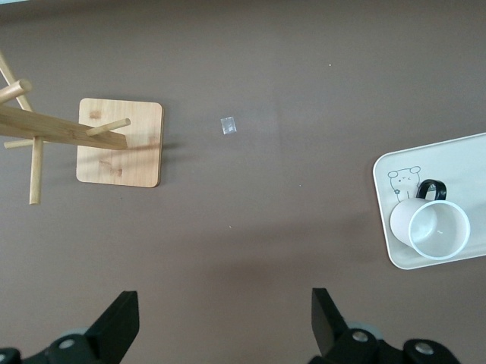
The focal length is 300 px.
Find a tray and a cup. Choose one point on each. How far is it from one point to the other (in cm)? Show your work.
Tray: at (456, 162), depth ≈ 53.0 cm
Cup: at (434, 227), depth ≈ 54.1 cm
Offset in the image plane ≈ 12.4 cm
Depth offset = 54.1 - 53.0 = 1.1 cm
Total distance = √(offset in the image plane² + depth offset²) = √(12.4² + 1.1²) = 12.4 cm
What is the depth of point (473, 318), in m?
0.546
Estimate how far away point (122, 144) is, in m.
0.538
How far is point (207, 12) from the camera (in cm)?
54.2
